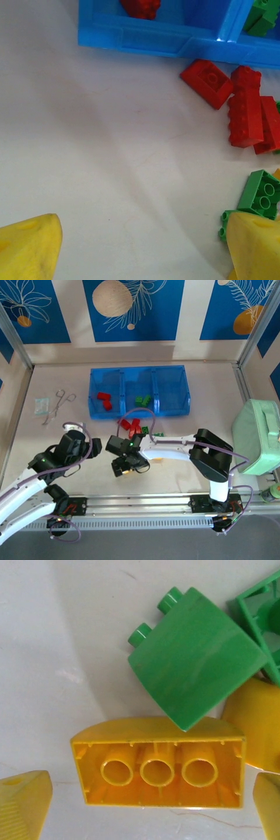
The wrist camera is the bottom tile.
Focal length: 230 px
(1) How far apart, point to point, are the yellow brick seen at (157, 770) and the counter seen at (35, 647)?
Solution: ~7 cm
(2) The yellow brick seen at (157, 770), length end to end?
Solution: ~6 cm
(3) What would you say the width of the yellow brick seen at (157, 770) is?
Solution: ~4 cm
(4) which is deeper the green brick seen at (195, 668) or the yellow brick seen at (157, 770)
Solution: the yellow brick
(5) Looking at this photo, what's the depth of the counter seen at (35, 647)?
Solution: ~10 cm
